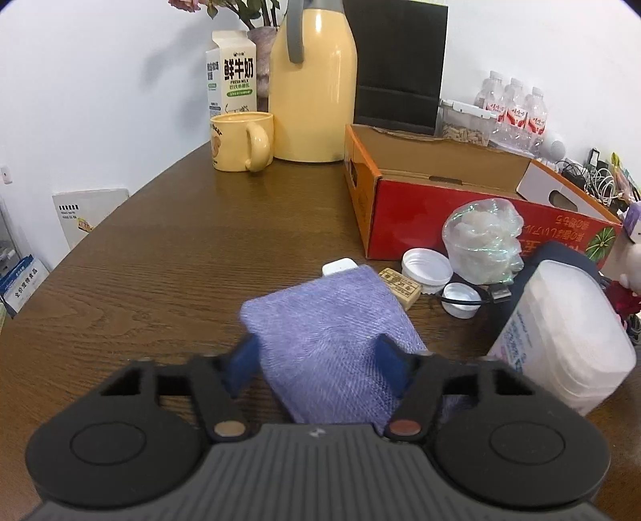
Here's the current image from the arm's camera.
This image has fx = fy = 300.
Point (520,108): more than 110 cm from the lens or not? Write 1 for yes and 0 for no. 0
Nearer to camera: point (322,45), or point (527,56)? point (322,45)
Point (437,217) vs point (303,346): how much deeper into the scene is the first in cm? Number only. 6.7
In this photo, does point (553,305) lie less than 6.8 cm from the point the shot was taken from? Write 1 for yes and 0 for no. 0
Point (258,285) is less than 51 cm from camera, true? Write 1 for yes and 0 for no. 1
